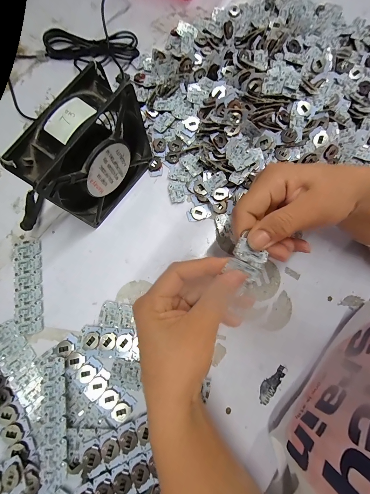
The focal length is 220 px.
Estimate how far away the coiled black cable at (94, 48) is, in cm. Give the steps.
Edge pixels: (42, 42), (137, 45)
Physical size ≈ 14.2 cm
Apparent size = √((137 - 42)² + (45 - 42)²) = 95 px
Depth = focal length × physical size / apparent size = 220 × 14.2 / 95 = 32.9 cm
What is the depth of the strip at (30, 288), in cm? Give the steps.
Edge pixels: (26, 241), (29, 335)
Physical size ≈ 11.2 cm
Apparent size = √((29 - 26)² + (335 - 241)²) = 94 px
Depth = focal length × physical size / apparent size = 220 × 11.2 / 94 = 26.2 cm
